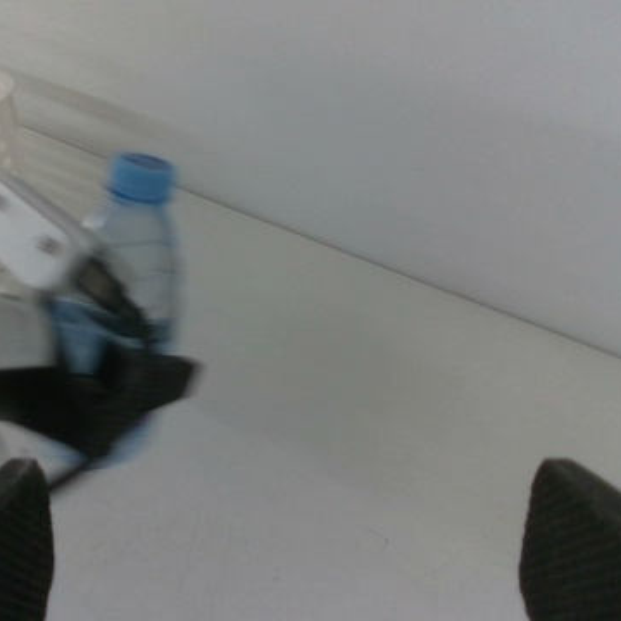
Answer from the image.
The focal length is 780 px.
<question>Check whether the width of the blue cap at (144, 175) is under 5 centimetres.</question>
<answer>yep</answer>
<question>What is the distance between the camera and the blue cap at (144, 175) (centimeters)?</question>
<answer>approx. 34.2 centimetres</answer>
